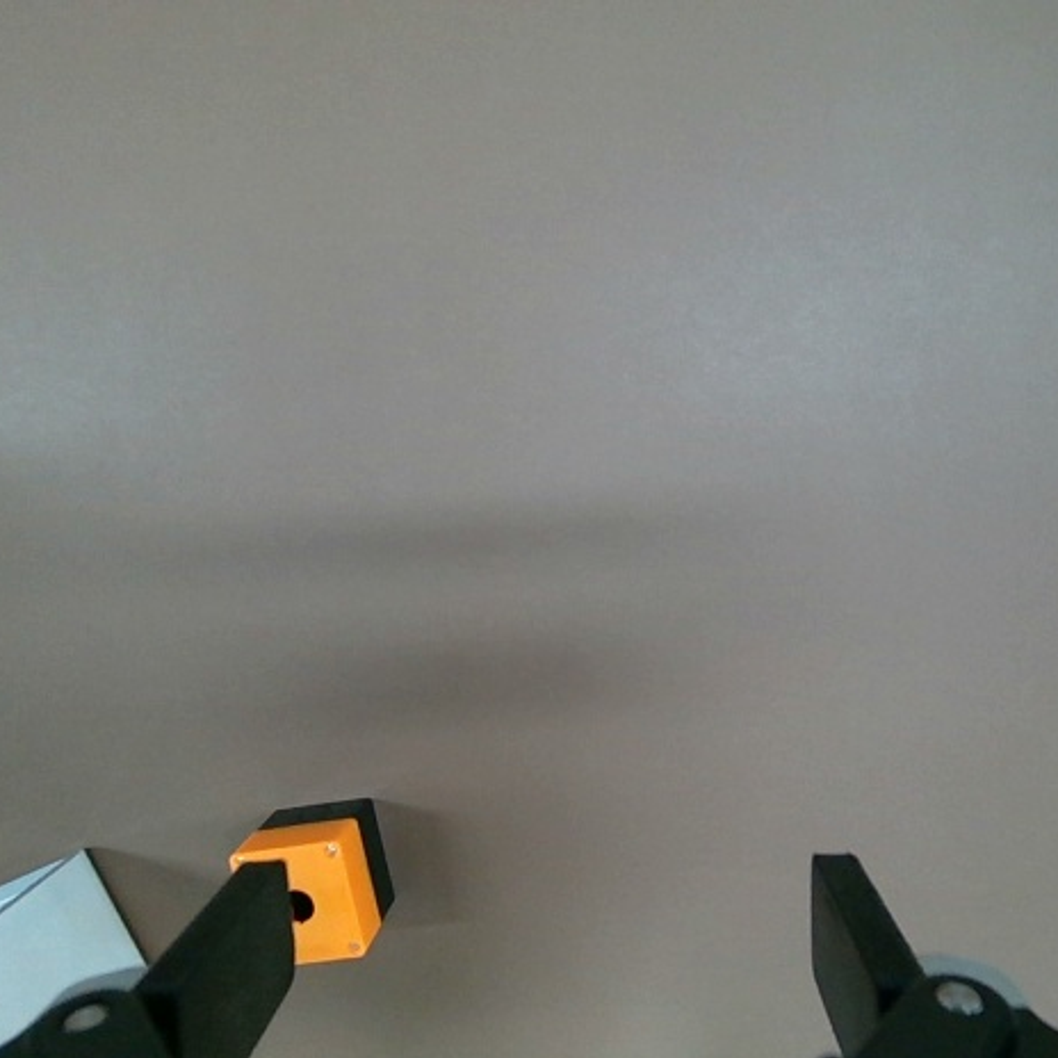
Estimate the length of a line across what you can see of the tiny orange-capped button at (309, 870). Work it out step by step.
Real size ≈ 9.7 cm
Opposite edges: (296, 810), (330, 958)
Apparent size = √((330 − 296)² + (958 − 810)²) = 152 px
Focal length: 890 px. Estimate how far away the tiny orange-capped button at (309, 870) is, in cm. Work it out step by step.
Distance = focal length × real size / apparent size = 890 × 9.7 / 152 = 56.8 cm
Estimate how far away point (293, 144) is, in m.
0.527
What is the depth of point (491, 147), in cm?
51.9
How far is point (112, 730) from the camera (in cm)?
59.6
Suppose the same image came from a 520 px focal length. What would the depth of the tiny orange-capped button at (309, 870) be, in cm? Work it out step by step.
Distance = focal length × real size / apparent size = 520 × 9.7 / 152 = 33.2 cm
